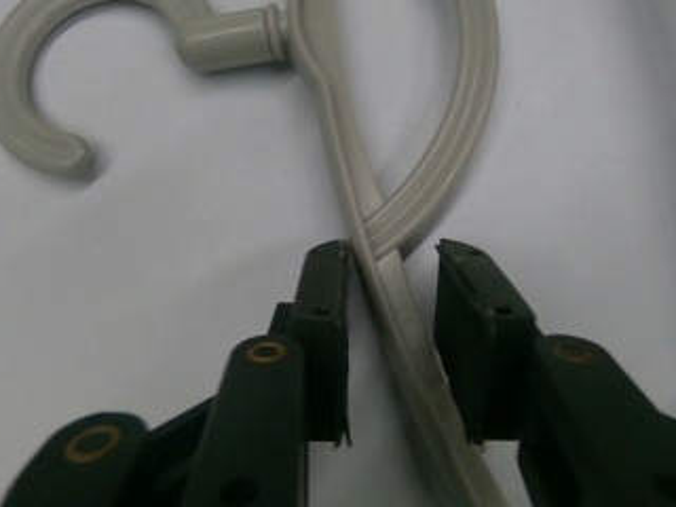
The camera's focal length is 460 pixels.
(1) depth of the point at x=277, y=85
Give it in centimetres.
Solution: 12.1
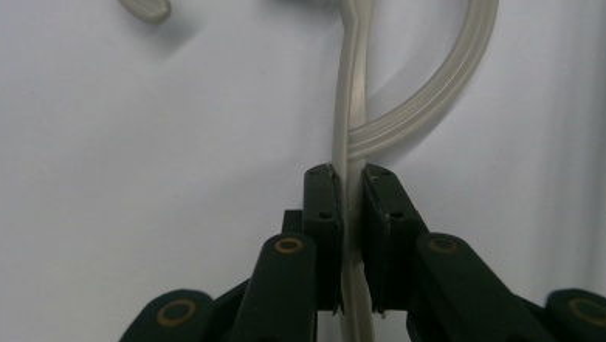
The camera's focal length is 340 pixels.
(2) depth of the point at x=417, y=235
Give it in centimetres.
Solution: 7.1
